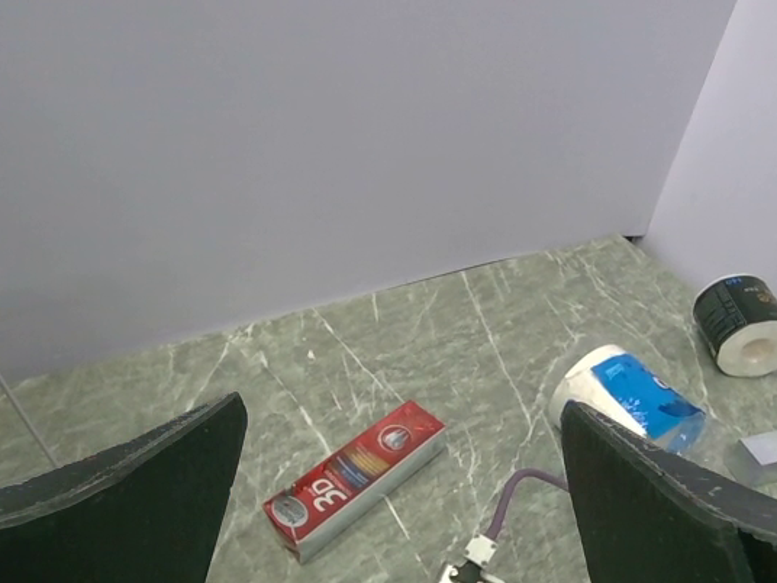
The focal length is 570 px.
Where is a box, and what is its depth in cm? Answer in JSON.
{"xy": [342, 488], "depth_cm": 54.7}
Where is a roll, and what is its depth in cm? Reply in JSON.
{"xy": [748, 331], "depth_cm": 70.1}
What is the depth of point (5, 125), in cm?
50.3
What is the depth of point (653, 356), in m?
0.77
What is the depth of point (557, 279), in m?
0.89
